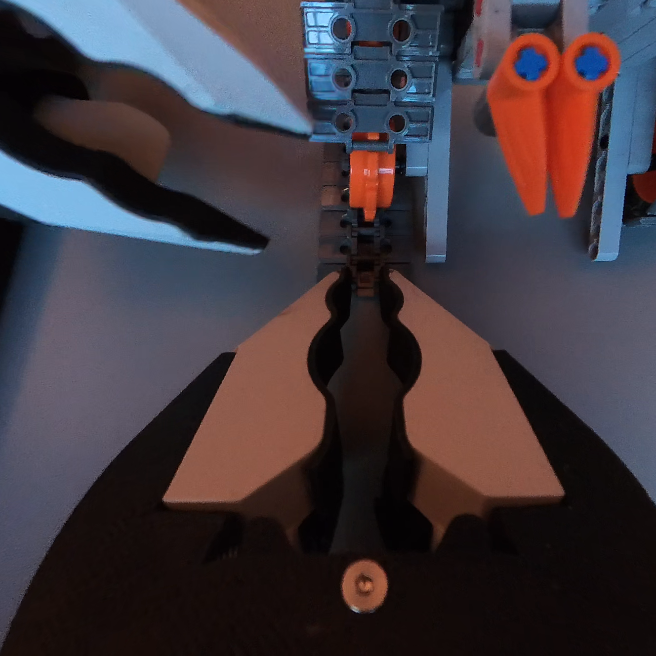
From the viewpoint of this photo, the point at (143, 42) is 9 cm away.
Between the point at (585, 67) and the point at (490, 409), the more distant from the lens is the point at (490, 409).
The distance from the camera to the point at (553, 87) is 6 cm.
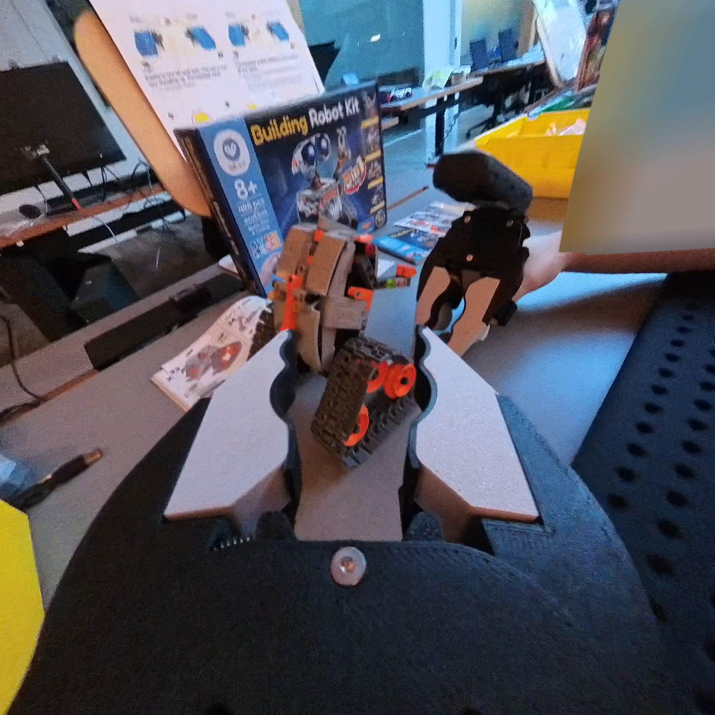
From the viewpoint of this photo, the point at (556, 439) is 23 cm away.
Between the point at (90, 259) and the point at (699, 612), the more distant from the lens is the point at (90, 259).
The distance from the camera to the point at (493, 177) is 22 cm.
